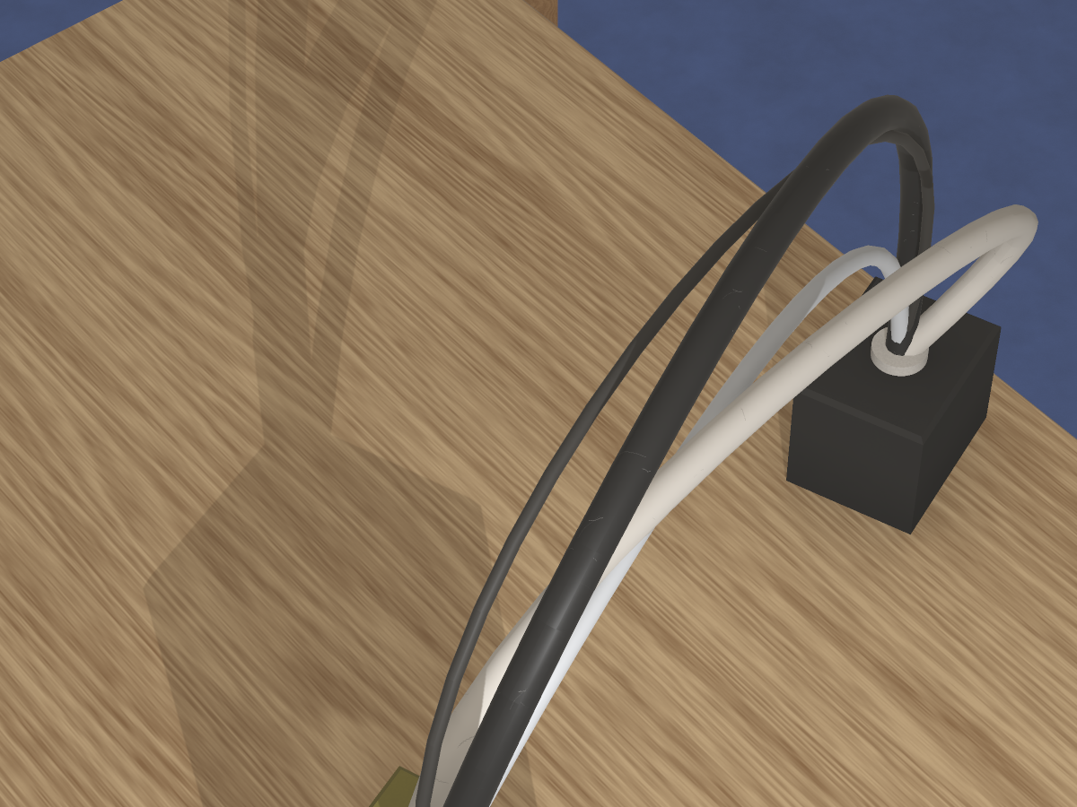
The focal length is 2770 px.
> What's the depth to point x=778, y=316?
approximately 894 mm
> What's the depth to point x=978, y=331?
approximately 1091 mm
> What's the depth to point x=903, y=250?
approximately 1044 mm
> What's the depth to point x=441, y=260?
approximately 1202 mm
